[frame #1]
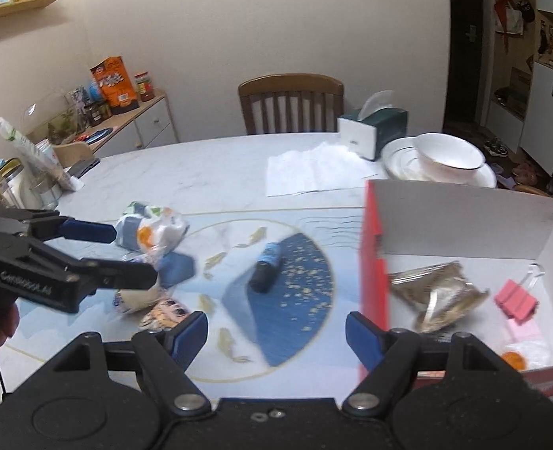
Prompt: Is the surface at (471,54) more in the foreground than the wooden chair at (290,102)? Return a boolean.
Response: false

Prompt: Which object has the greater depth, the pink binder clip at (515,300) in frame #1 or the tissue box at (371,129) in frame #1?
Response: the tissue box

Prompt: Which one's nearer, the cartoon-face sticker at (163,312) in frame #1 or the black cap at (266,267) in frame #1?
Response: the cartoon-face sticker

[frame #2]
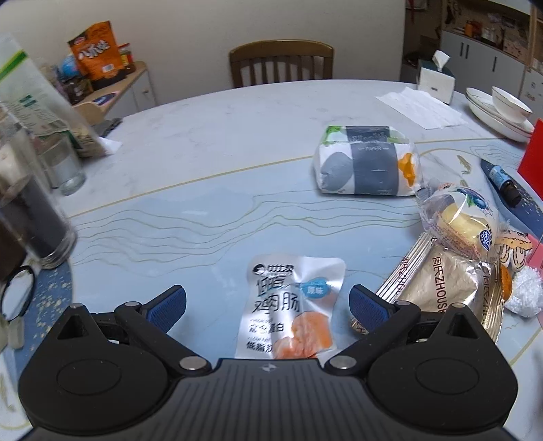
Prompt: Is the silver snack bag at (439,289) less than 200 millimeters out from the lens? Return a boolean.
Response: true

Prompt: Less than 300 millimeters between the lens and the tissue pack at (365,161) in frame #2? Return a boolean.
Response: true

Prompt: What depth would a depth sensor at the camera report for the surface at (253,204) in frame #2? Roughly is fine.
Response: 242 millimeters

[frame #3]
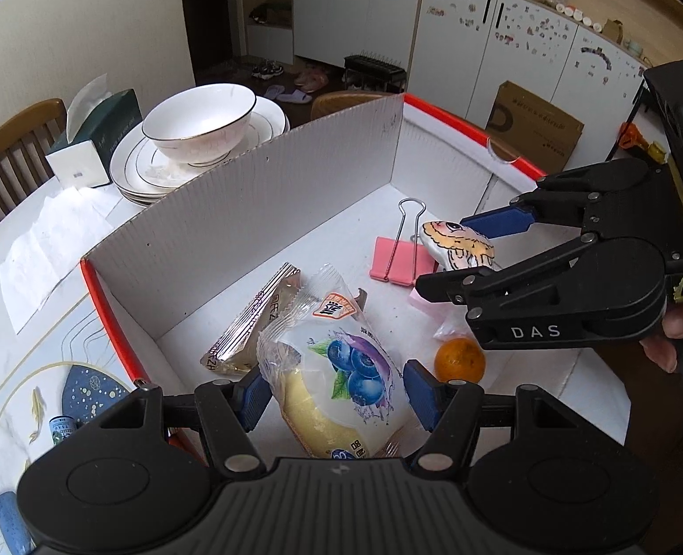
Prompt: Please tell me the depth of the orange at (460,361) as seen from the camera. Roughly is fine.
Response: 202 millimeters

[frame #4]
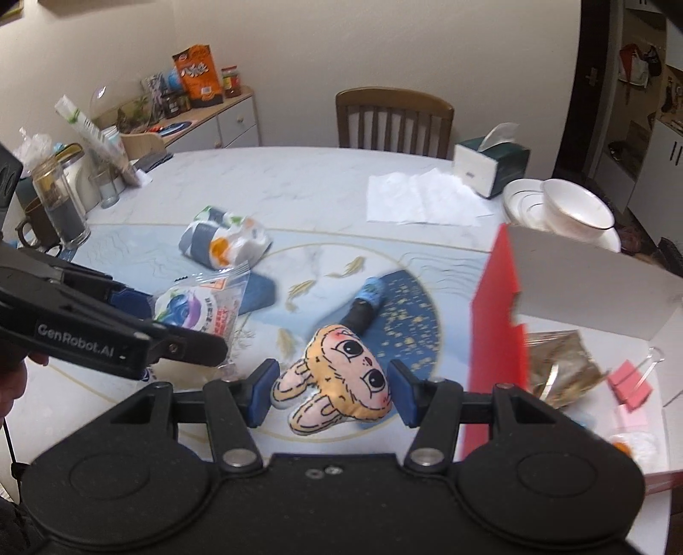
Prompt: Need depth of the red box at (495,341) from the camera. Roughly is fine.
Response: 211 millimeters

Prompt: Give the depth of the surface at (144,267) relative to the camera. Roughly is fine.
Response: 392 millimeters

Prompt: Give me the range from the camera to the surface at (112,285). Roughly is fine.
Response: 172 millimeters

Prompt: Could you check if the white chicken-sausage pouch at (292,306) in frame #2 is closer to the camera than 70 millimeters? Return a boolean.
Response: false

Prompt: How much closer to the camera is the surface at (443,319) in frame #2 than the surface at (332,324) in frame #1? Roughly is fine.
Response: 218 millimeters

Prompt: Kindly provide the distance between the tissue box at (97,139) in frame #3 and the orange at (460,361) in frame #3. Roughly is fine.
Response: 436 millimeters

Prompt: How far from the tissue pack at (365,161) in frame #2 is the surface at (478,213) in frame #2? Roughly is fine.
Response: 115 millimeters

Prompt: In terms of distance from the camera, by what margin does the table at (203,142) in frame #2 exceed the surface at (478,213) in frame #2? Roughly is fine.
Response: 180 millimeters

